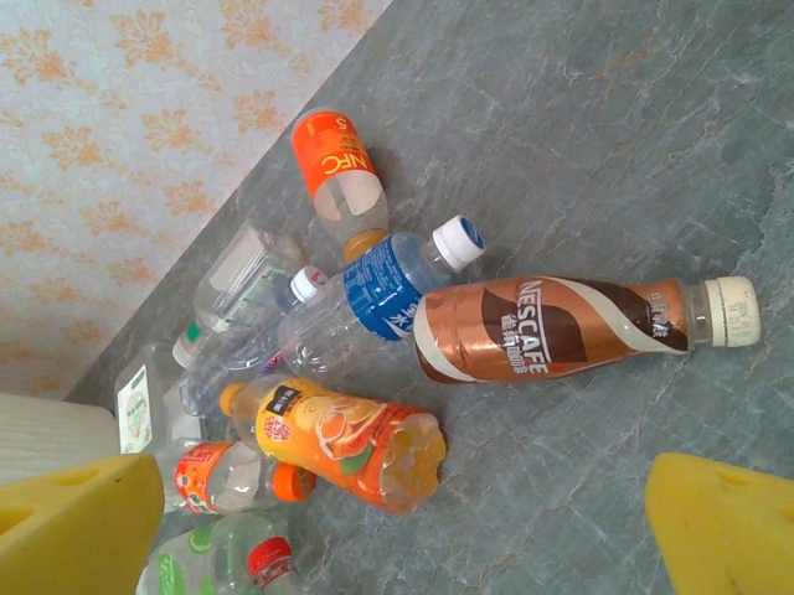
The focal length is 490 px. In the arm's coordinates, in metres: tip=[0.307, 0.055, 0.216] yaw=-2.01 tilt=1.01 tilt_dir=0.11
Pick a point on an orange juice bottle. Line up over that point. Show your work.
Orange juice bottle: at (347, 440)
Going straight down, the gripper lands at: (664, 472)
Gap right in the image ≈ -0.157 m
Gap up in the image ≈ 0.018 m
Image right, in the arm's axes = (cos(yaw), sin(yaw)) = (cos(-2.01), sin(-2.01)) = (-0.425, -0.905)
Image up, in the arm's axes = (-sin(yaw), cos(yaw)) = (0.905, -0.425)
Move = gap right × image right + gap up × image up = -0.157 × (-0.425, -0.905) + 0.018 × (0.905, -0.425) = (0.083, 0.134) m
New position = tip + move = (0.307, 0.055) + (0.083, 0.134) = (0.390, 0.189) m
Length of the move = √(0.083² + 0.134²) = 0.158 m
Lined up before the move (within 0.02 m)? 0.158 ≥ 0.02, so no
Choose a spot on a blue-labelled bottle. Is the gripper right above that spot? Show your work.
Blue-labelled bottle: at (372, 298)
Going straight down, the gripper lands at: (664, 472)
Gap right in the image ≈ -0.139 m
Gap up in the image ≈ 0.105 m
Image right, in the arm's axes = (cos(yaw), sin(yaw)) = (cos(-2.01), sin(-2.01)) = (-0.425, -0.905)
Image up, in the arm's axes = (-sin(yaw), cos(yaw)) = (0.905, -0.425)
Move = gap right × image right + gap up × image up = -0.139 × (-0.425, -0.905) + 0.105 × (0.905, -0.425) = (0.154, 0.081) m
New position = tip + move = (0.307, 0.055) + (0.154, 0.081) = (0.461, 0.136) m
Length of the move = √(0.154² + 0.081²) = 0.174 m
Lined up (within 0.02 m)? 0.174 ≥ 0.02, so no
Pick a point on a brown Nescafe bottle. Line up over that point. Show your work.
Brown Nescafe bottle: at (558, 329)
Going straight down, the gripper lands at: (664, 472)
Gap right in the image ≈ -0.023 m
Gap up in the image ≈ 0.066 m
Image right, in the arm's axes = (cos(yaw), sin(yaw)) = (cos(-2.01), sin(-2.01)) = (-0.425, -0.905)
Image up, in the arm's axes = (-sin(yaw), cos(yaw)) = (0.905, -0.425)
Move = gap right × image right + gap up × image up = -0.023 × (-0.425, -0.905) + 0.066 × (0.905, -0.425) = (0.070, -0.007) m
New position = tip + move = (0.307, 0.055) + (0.070, -0.007) = (0.377, 0.048) m
Length of the move = √(0.070² + (-0.007)²) = 0.070 m
Lined up before the move (within 0.02 m)? 0.070 ≥ 0.02, so no
